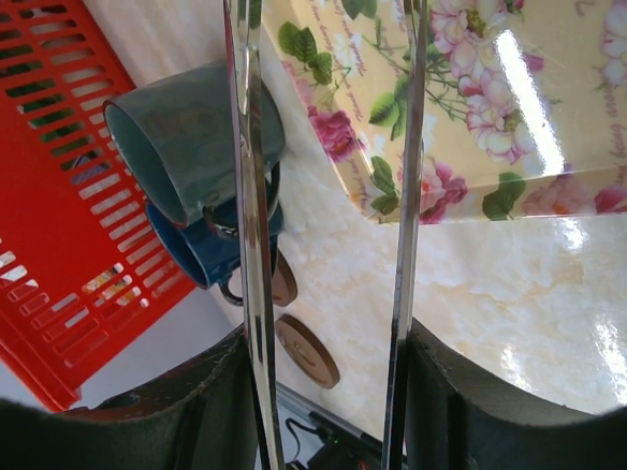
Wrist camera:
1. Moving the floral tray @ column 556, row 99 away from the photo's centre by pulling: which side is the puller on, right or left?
right
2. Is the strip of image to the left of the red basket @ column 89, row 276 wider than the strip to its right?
no
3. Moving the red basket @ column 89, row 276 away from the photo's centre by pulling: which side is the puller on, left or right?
left
